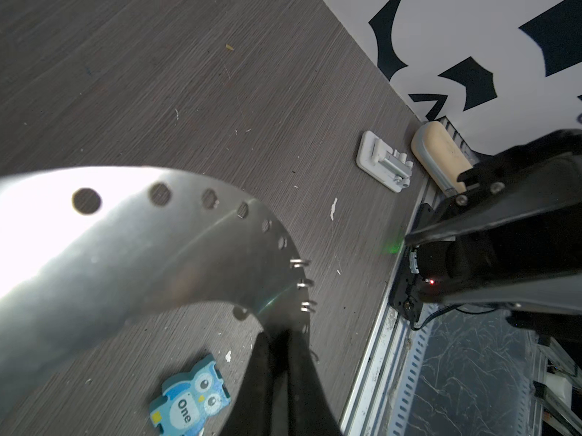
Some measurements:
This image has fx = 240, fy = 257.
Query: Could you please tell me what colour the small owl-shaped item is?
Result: The owl-shaped item is blue.
Query: Is the point at <339, 284> farther from the camera than the beige-topped block near <440, 154>?
Result: Nope
Query: Which of these is closer to the viewer: the point at <218, 202> or the point at <351, 274>? Reply in plain English.
Result: Between the point at <218, 202> and the point at <351, 274>, the lens is nearest to the point at <218, 202>.
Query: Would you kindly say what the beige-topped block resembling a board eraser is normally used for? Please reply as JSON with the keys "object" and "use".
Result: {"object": "beige-topped block resembling a board eraser", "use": "wiping marks off a writing board"}
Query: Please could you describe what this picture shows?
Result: A curved, perforated strip of silver metal is close to the camera above a dark wood-grain surface, with a small owl-shaped item, a white plastic piece, a beige-topped block and dark mechanical parts also in view.
